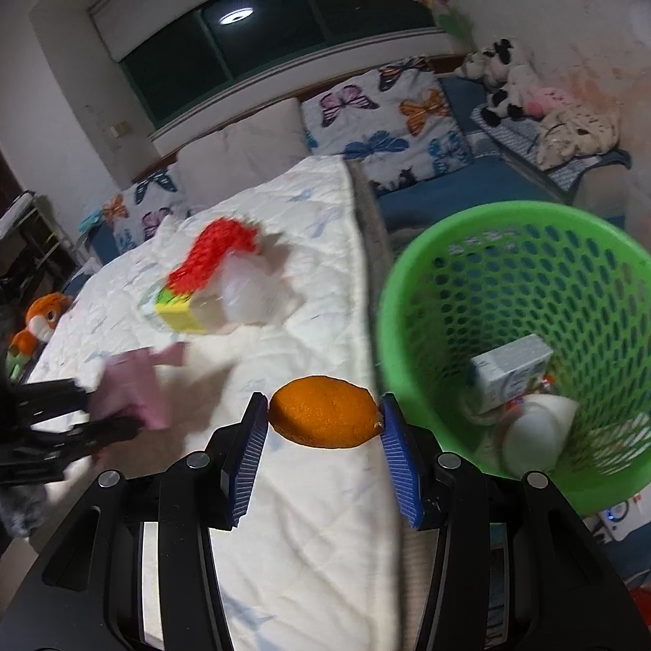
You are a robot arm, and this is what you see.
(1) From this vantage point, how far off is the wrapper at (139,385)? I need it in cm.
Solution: 18.9
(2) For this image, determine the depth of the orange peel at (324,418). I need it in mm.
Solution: 110
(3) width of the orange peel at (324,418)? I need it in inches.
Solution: 1.1
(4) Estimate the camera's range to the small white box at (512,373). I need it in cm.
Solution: 30.2
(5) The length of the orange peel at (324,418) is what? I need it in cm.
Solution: 4.5
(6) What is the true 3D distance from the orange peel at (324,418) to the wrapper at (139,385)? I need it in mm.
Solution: 153
